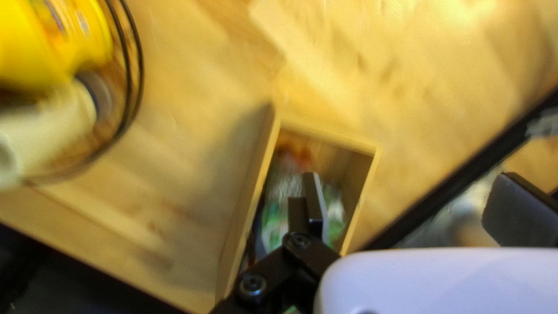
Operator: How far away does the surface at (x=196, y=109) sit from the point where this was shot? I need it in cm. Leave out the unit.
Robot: 34.7
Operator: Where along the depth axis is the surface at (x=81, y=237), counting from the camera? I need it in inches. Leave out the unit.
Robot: 16.1
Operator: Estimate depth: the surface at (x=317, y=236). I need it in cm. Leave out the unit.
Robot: 11.2
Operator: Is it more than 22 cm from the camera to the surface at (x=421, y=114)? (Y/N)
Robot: Y.
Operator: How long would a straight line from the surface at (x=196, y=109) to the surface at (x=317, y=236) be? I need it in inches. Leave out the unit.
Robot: 10.7
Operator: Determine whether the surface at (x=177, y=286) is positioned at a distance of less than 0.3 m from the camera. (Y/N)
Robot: N.
